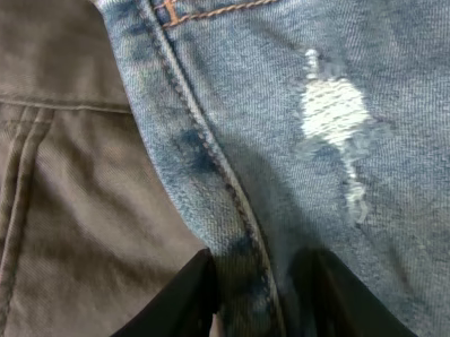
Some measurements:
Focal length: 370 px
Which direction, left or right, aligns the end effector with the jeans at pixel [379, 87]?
Right!
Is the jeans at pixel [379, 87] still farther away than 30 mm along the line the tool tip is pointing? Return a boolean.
False
